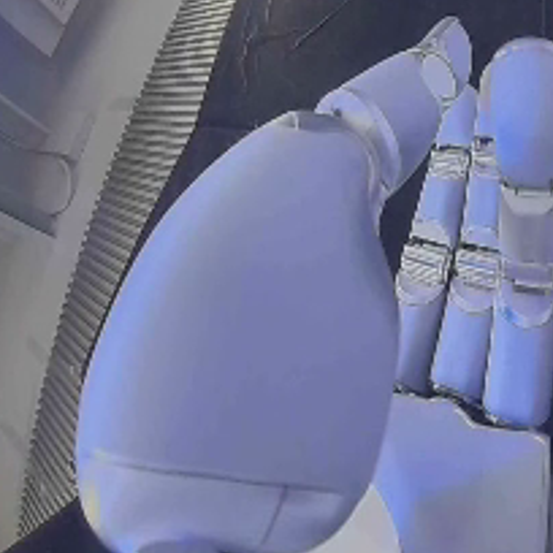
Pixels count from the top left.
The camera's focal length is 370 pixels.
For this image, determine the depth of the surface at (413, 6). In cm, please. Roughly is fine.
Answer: 77cm
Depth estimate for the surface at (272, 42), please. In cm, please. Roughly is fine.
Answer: 105cm
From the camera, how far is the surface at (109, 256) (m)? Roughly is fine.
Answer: 1.48m
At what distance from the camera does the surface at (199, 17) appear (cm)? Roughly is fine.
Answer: 141cm
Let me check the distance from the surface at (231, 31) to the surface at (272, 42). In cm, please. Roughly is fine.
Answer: 24cm
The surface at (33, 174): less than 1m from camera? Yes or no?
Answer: no
